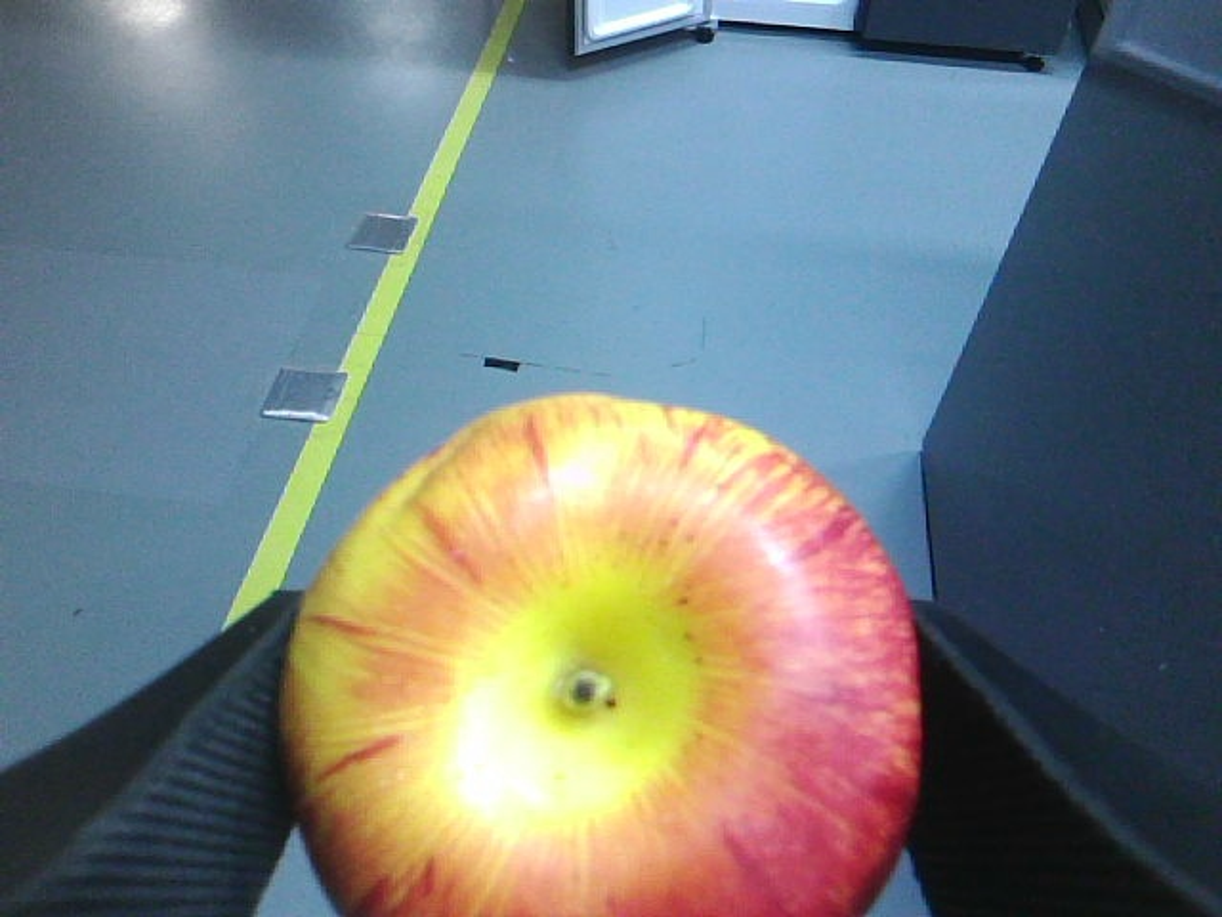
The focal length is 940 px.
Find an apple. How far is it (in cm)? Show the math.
Pixel: (600, 669)
Opposite edges: (289, 655), (915, 655)
Span in the image = 915 - 289 = 626 px
Actual span ≈ 7.2 cm
Distance = focal length · actual span / span in the image = 940 · 7.2 / 626 = 10.8 cm
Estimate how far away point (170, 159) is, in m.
2.096
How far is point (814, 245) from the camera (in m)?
1.920
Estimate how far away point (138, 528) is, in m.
1.467
